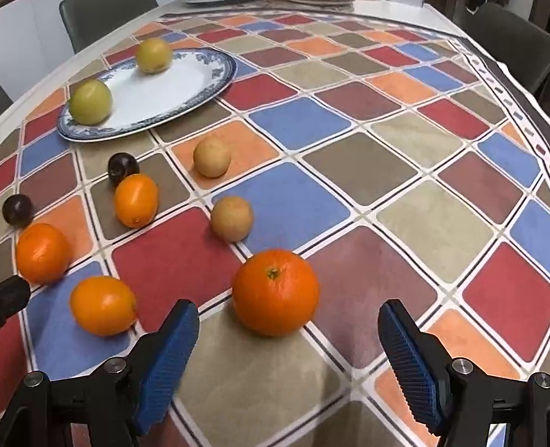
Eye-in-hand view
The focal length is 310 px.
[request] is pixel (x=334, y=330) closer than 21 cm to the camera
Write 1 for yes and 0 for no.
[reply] 1
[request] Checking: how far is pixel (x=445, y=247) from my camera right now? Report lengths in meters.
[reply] About 0.173 m
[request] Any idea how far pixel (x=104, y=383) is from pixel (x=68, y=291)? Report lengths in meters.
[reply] About 0.125 m
